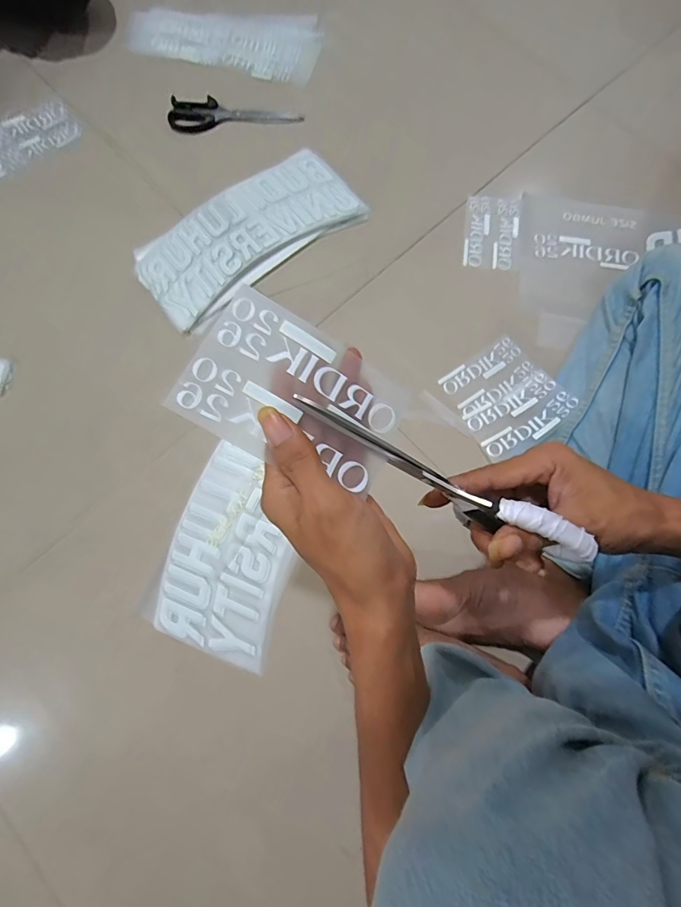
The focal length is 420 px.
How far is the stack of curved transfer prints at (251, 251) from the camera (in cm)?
58.8
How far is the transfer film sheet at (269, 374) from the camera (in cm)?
24.4
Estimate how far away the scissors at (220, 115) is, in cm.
64.0
